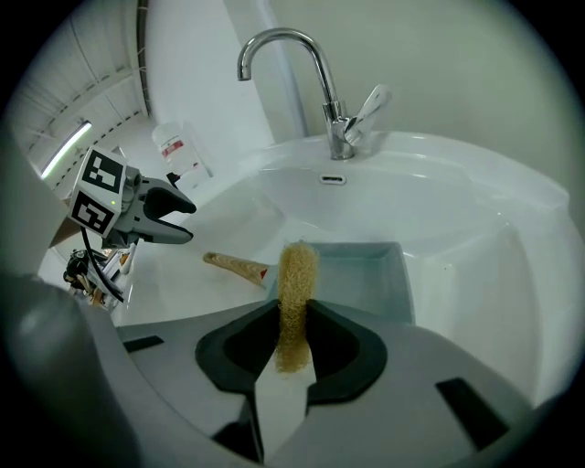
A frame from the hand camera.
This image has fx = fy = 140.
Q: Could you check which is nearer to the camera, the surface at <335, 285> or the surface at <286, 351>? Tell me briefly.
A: Closer: the surface at <286, 351>
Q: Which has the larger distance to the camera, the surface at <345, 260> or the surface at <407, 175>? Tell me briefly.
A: The surface at <345, 260> is deeper.
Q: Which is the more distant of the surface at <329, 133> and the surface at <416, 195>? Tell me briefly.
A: I'd go with the surface at <329, 133>.
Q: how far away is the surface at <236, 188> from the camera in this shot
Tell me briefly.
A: Depth: 40.2 centimetres.
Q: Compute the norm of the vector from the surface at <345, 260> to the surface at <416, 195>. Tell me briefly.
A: 15.8 centimetres
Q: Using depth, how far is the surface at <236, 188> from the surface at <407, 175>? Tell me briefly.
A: I get 42.4 centimetres.
